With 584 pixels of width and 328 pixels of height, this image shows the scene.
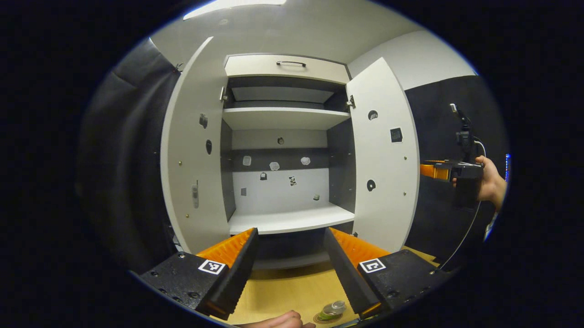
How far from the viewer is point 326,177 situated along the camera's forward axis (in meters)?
0.738

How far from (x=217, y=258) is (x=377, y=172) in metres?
0.433

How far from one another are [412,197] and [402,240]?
138 mm

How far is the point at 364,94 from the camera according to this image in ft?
1.253

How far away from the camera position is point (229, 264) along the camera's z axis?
0.073 metres

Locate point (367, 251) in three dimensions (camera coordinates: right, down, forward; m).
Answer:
(0.059, 0.075, 0.084)

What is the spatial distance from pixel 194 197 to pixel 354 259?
0.257 meters

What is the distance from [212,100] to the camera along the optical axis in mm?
294

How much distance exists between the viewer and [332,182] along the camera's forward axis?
701 mm

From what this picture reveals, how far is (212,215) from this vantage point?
0.945 ft

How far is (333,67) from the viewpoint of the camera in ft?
1.491

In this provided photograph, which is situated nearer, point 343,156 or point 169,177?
point 169,177

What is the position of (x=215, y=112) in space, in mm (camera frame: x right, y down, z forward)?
(-204, -169, 333)

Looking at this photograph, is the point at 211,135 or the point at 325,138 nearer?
the point at 211,135

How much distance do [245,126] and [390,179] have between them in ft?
1.989

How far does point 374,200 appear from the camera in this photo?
38.4 centimetres

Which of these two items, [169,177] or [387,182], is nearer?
[169,177]
